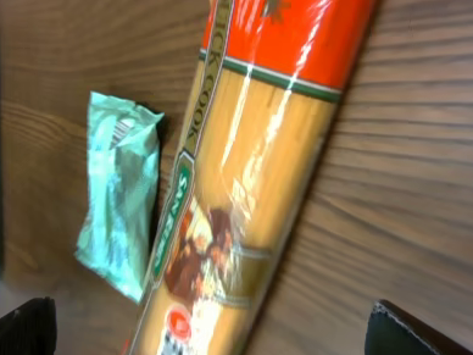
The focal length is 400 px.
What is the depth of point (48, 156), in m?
0.390
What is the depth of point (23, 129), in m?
0.429
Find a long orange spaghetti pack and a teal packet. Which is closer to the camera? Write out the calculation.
Long orange spaghetti pack: pixel (293, 6), depth: about 15.9 cm
Teal packet: pixel (122, 161), depth: about 25.5 cm
Comparison: 15.9 < 25.5
Answer: long orange spaghetti pack
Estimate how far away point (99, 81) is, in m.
0.318
